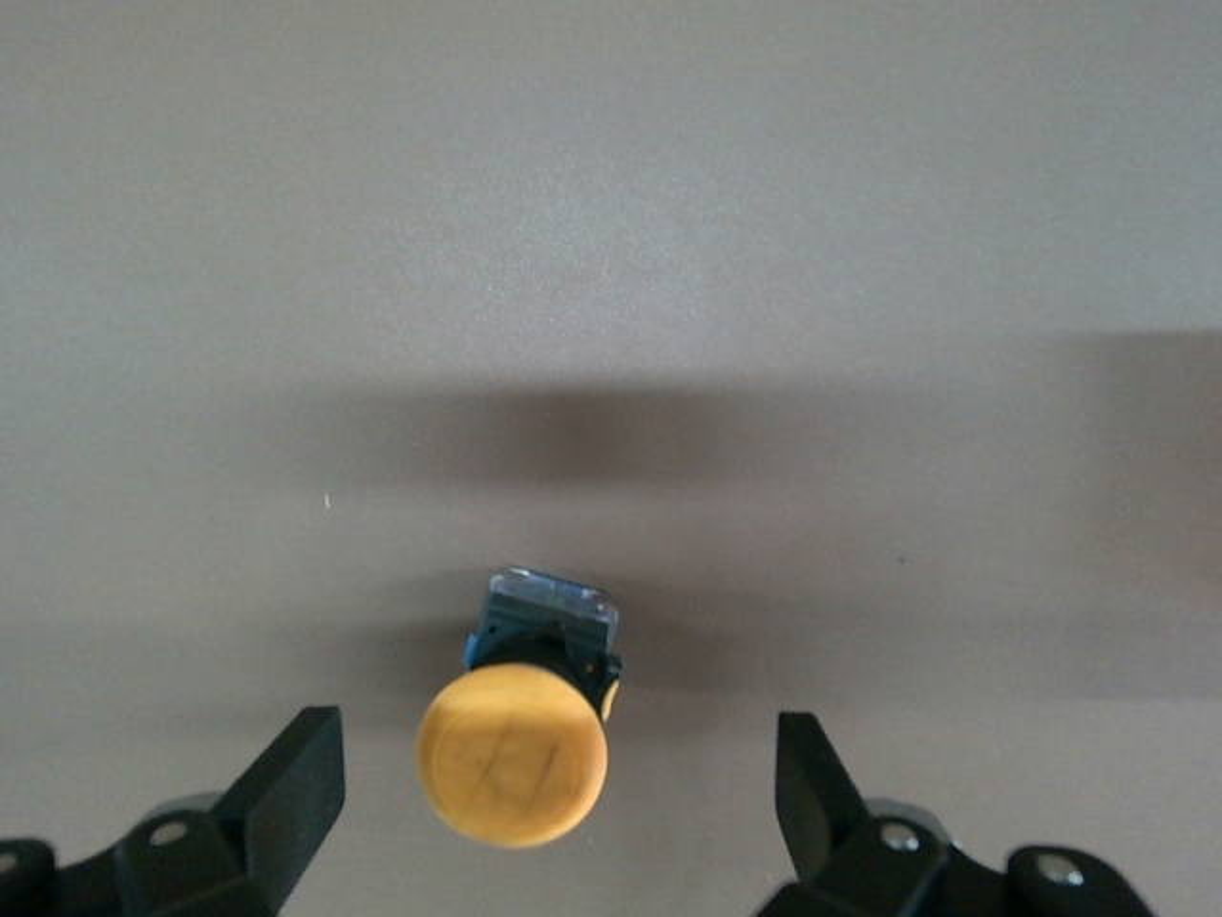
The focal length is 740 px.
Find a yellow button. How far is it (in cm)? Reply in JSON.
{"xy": [510, 746], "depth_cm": 14.5}
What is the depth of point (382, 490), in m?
0.22
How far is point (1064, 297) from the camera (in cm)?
21.0
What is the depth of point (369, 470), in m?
0.22
